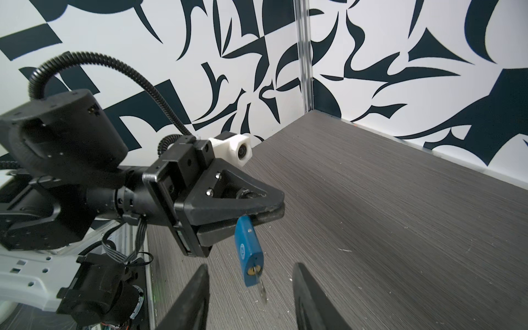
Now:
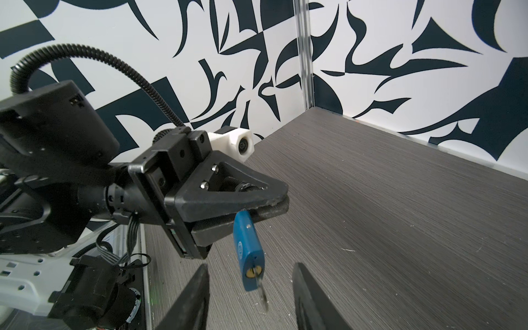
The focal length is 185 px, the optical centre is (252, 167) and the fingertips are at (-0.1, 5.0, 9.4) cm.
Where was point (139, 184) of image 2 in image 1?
[151, 191]
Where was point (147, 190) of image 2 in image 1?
[158, 196]
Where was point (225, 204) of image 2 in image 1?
[229, 210]
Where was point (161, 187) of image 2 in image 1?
[171, 194]
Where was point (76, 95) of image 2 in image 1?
[93, 104]
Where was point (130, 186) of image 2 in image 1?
[139, 190]
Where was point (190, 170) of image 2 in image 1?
[196, 177]
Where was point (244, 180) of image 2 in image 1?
[245, 186]
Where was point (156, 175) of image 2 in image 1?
[166, 182]
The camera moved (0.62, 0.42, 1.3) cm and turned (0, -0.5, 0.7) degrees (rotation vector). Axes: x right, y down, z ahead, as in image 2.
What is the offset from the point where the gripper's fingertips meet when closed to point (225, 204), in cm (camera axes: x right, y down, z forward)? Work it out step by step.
In image 1: (229, 210)
Lens distortion: small
With the camera's turn undone = (229, 210) rotated by (0, 0.5, -0.7) degrees = (231, 210)
Shift in x = 231 - 225 = 6 px, too small to triangulate
Depth by eye ≈ 13.1 cm
Right of the camera = (x - centre x) * depth / focal length = (225 - 252) * 13.1 / 185 = -1.9 cm
Down from the camera = (y - centre y) * depth / focal length = (204 - 167) * 13.1 / 185 = 2.6 cm
From the fingertips = (right, down, depth) - fingertips = (-1.9, 2.6, 13.1) - (-0.1, 5.0, 9.4) = (-1.8, -2.4, 3.7) cm
Is that point where the fingertips would close? no
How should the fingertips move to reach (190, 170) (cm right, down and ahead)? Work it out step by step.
In image 1: (196, 177)
Lens distortion: small
With the camera's turn undone = (196, 177) rotated by (0, 0.5, -0.7) degrees = (198, 178)
Shift in x = 198 - 190 = 8 px, too small to triangulate
Depth by eye ≈ 15.6 cm
Right of the camera = (x - centre x) * depth / focal length = (190 - 252) * 15.6 / 185 = -5.2 cm
Down from the camera = (y - centre y) * depth / focal length = (170 - 167) * 15.6 / 185 = 0.3 cm
From the fingertips = (right, down, depth) - fingertips = (-5.2, 0.3, 15.6) - (-0.1, 5.0, 9.4) = (-5.1, -4.7, 6.2) cm
Is that point where the fingertips would close? no
